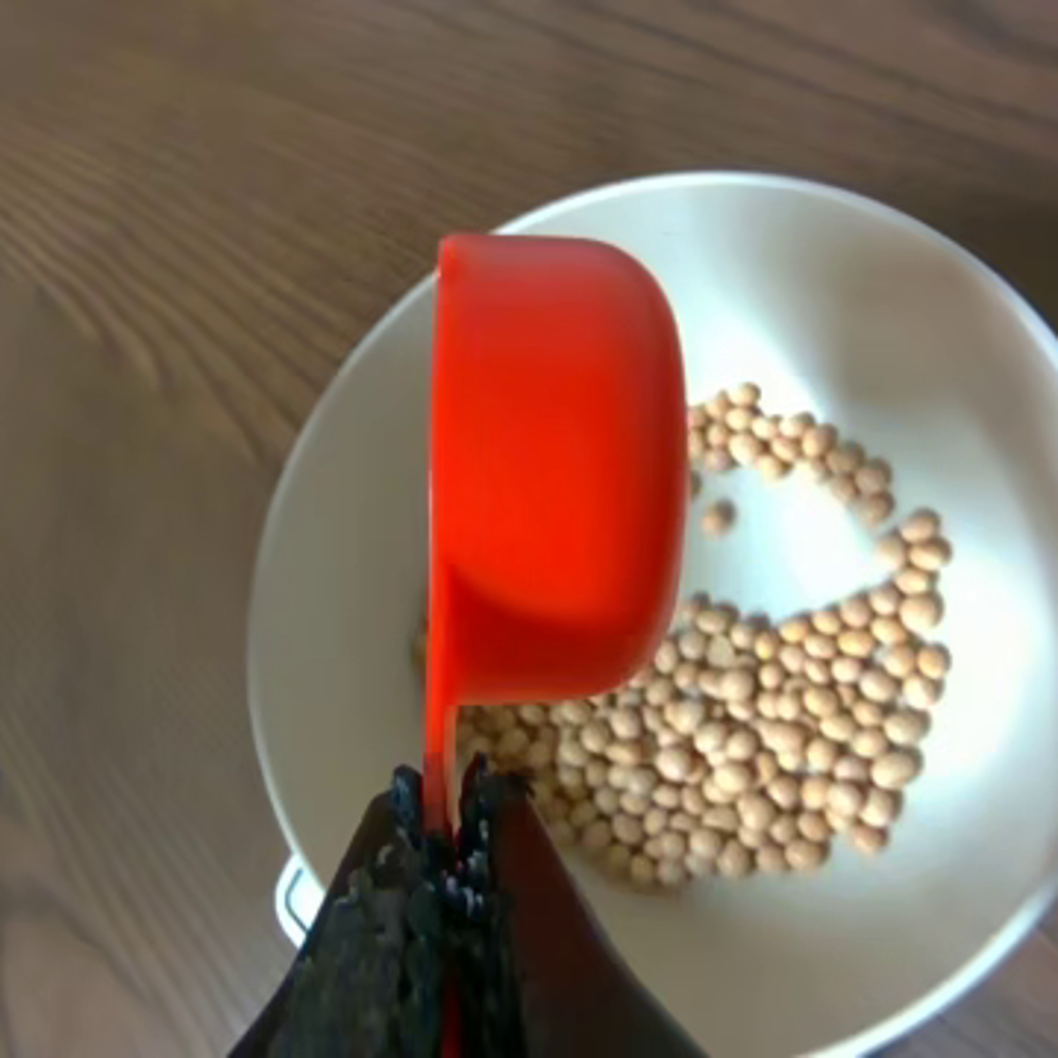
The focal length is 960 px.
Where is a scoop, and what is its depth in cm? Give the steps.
Location: (559, 392)
Endpoints: (431, 532), (680, 537)
Apparent size = √((680 − 431)² + (537 − 532)²) = 249 px
True size ≈ 2.6 cm
Distance = focal length × true size ÷ apparent size = 960 × 2.6 ÷ 249 = 10.0 cm
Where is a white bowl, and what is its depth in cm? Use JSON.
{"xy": [839, 307], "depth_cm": 19.0}
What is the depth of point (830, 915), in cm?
18.4
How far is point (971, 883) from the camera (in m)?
0.15
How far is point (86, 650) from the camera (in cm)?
40.7
